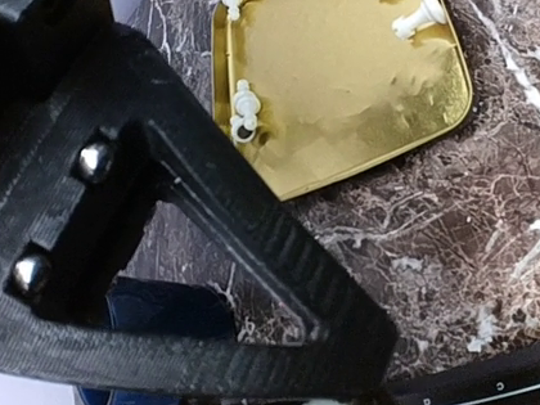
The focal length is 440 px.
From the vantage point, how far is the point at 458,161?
0.179 meters

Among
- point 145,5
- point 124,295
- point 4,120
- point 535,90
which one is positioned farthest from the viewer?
point 145,5

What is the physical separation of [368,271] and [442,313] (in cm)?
4.4

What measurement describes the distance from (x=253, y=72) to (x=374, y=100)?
109 millimetres

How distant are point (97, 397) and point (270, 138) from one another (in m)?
0.202

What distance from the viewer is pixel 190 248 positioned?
32.9 centimetres

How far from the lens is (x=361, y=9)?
0.225m

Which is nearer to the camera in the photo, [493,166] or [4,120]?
[4,120]

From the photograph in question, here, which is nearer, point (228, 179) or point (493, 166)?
point (228, 179)

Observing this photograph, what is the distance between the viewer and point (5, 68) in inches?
2.33

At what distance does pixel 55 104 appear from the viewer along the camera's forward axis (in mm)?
66

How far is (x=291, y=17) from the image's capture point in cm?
27.1

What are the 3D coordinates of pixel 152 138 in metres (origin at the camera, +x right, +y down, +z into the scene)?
(-0.021, -0.011, 0.075)

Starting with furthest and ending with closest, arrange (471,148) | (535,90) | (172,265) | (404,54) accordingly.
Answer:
(172,265)
(404,54)
(471,148)
(535,90)

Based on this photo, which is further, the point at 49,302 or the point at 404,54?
the point at 404,54

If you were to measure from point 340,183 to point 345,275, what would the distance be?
153 millimetres

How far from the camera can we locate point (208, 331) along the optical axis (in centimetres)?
25.9

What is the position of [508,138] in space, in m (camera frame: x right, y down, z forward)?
(0.098, -0.025, 0.162)

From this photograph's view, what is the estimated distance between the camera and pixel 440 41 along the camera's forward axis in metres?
0.187

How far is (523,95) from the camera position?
15.7 cm

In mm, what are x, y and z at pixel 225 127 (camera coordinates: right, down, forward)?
(-31, -51, 302)

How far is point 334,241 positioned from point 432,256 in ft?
0.188

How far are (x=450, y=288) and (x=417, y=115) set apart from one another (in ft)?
0.263
